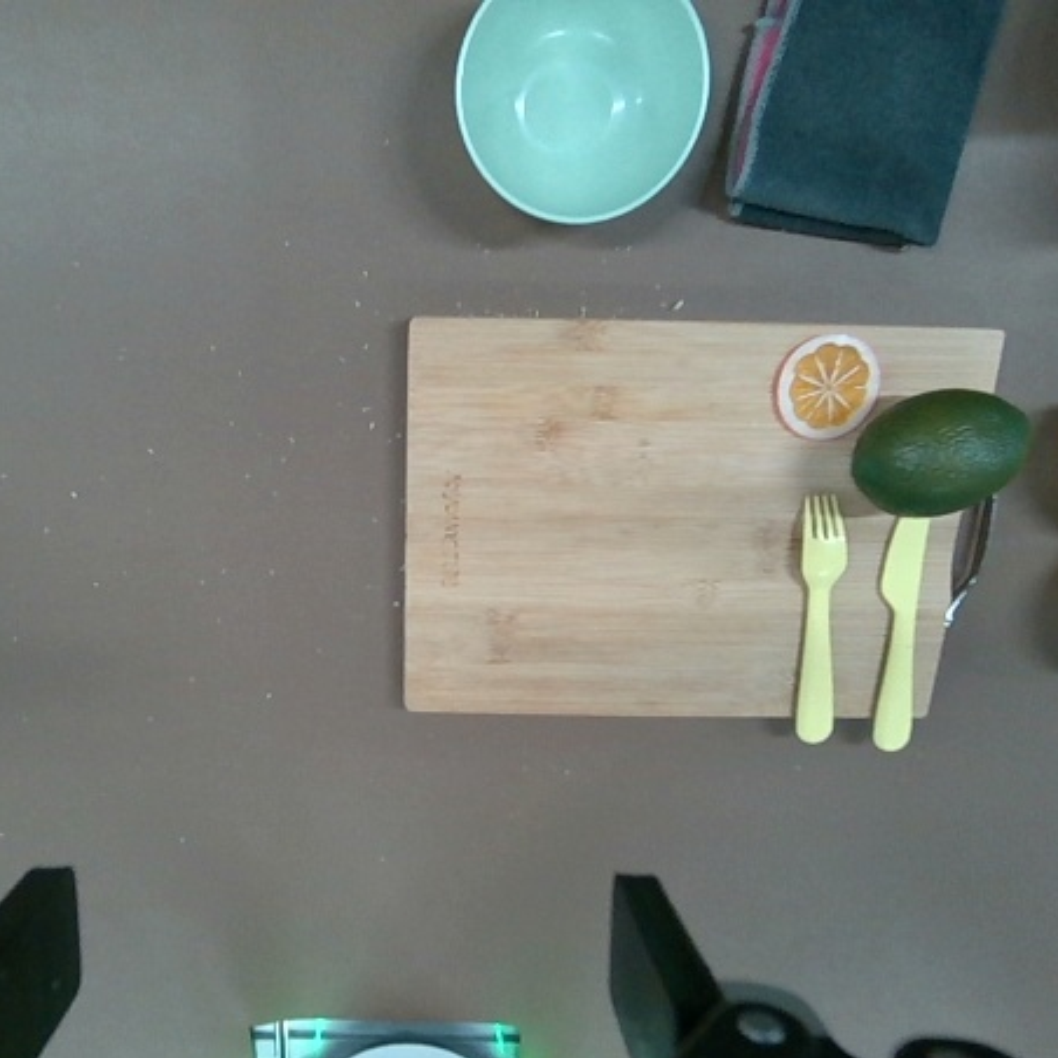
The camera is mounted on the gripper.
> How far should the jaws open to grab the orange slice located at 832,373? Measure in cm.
approx. 5.7 centimeters
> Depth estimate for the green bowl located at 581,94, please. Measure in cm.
approx. 46.1 centimeters
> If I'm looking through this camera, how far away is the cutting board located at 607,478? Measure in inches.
approx. 20.4 inches
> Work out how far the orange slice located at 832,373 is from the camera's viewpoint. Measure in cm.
approx. 49.5 centimeters
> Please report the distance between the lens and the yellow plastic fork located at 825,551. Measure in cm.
approx. 51.7 centimeters
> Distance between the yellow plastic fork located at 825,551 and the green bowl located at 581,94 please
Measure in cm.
approx. 28.3 centimeters
